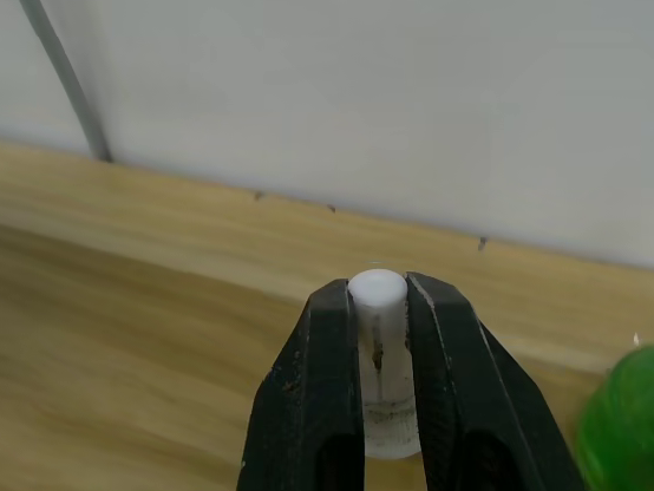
<question>please estimate depth for the spot at column 135, row 176
Round it.</question>
<answer>Roughly 27 cm</answer>
<question>please estimate depth for the white cap @ column 379, row 355
Round it.</question>
<answer>Roughly 10 cm</answer>
<question>please estimate depth for the spot at column 315, row 273
Round it.</question>
<answer>Roughly 22 cm</answer>
<question>please estimate depth for the spot at column 439, row 239
Round it.</question>
<answer>Roughly 23 cm</answer>
